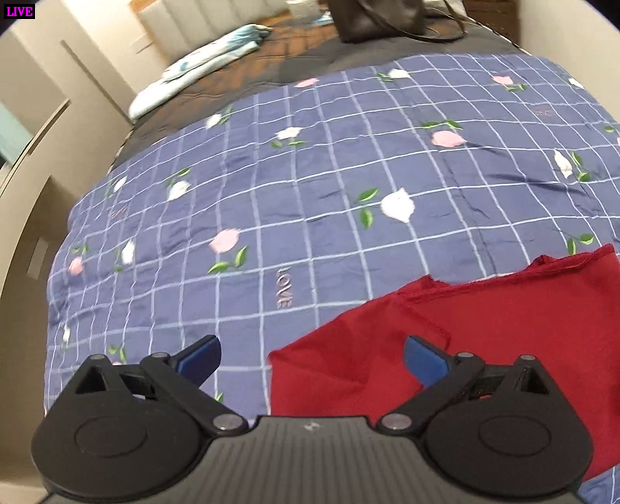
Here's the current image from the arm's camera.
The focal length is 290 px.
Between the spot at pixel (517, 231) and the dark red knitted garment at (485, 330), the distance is 14.3 centimetres.
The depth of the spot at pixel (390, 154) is 39.1 centimetres.
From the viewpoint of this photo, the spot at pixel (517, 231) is 29.4 centimetres away.
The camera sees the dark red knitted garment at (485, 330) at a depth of 25.3 centimetres.
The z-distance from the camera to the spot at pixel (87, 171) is 111.7 centimetres.
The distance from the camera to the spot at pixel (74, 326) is 48.7 centimetres.
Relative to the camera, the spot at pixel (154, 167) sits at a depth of 58.7 centimetres.
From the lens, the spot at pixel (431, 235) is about 33.1 centimetres away.
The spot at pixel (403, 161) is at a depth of 38.1 centimetres.
